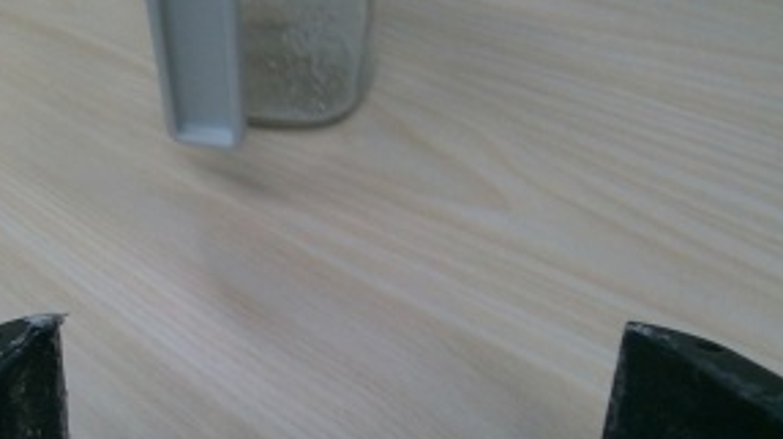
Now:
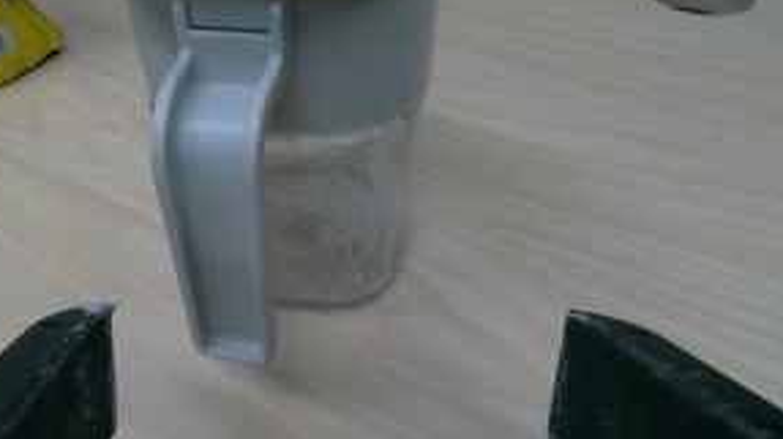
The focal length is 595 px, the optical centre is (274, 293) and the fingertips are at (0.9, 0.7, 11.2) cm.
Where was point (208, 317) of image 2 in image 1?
[182, 105]
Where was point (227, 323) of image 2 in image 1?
[200, 111]
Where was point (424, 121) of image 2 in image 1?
out of view
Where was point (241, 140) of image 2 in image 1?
out of view
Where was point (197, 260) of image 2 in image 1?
[175, 46]
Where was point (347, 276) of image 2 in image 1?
[314, 93]
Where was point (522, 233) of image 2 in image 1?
[479, 75]
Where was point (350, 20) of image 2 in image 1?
out of view
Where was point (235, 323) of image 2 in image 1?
[208, 112]
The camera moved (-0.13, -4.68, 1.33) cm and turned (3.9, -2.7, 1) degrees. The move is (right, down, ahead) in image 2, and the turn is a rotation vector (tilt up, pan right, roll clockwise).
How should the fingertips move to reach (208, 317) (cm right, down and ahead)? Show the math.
Same point in image 1: (182, 105)
Lens distortion: small
Corrected for the turn = (182, 105) rotated by (-3.9, 2.7, -1) degrees = (209, 151)
Shift in y = 151 - 317 = -166 px
Pixels from centre = 151 - 293 = -142 px
Depth = (focal length · move down - pixels from centre · move ahead) / shift = (595 · (-4.68) - (-142) · 1.33) / (-166) = (-2784.6 - (-188.86)) / (-166) = -2595.74 / (-166) = 15.6 cm
Right of the camera = (x - centre x) · depth / focal length = (208 - 274) · 15.6 / 595 = -1.7 cm
Down from the camera = (y - centre y) · depth / focal length = (317 - 293) · 15.6 / 595 = 0.6 cm
Offset = (right, down, depth) - fingertips = (-1.7, 0.6, 15.6) - (0.9, 0.7, 11.2) = (-2.6, -0.1, 4.4) cm
If I closed now, would that point be between the fingertips? no
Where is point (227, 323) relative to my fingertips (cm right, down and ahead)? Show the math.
Same point in image 1: (200, 111)
Lens distortion: small
Corrected for the turn = (200, 111) rotated by (-3.9, 2.7, -1) degrees = (227, 156)
Shift in y = 156 - 323 = -167 px
Pixels from centre = 156 - 293 = -137 px
Depth = (focal length · move down - pixels from centre · move ahead) / shift = (595 · (-4.68) - (-137) · 1.33) / (-167) = (-2784.6 - (-182.21)) / (-167) = -2602.39 / (-167) = 15.6 cm
Right of the camera = (x - centre x) · depth / focal length = (227 - 274) · 15.6 / 595 = -1.2 cm
Down from the camera = (y - centre y) · depth / focal length = (323 - 293) · 15.6 / 595 = 0.8 cm
Offset = (right, down, depth) - fingertips = (-1.2, 0.8, 15.6) - (0.9, 0.7, 11.2) = (-2.1, 0.1, 4.4) cm
If I closed now, would that point be between the fingertips? no
